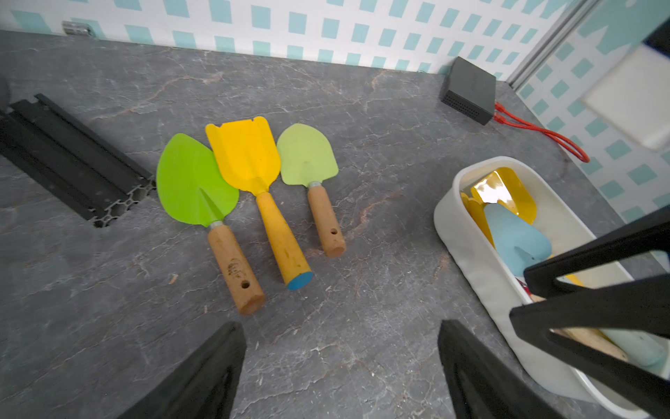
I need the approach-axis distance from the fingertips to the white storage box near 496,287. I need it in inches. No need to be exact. 5 inches
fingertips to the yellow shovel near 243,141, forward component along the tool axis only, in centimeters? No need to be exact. 22 centimeters
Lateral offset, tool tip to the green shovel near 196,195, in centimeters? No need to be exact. 15 centimeters left
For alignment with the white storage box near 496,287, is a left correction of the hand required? no
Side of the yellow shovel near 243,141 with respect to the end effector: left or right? left
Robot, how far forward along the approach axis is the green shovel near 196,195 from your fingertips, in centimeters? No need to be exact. 16 centimeters
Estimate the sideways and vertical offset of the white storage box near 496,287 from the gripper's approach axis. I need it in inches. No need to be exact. 6 inches right and 4 inches down
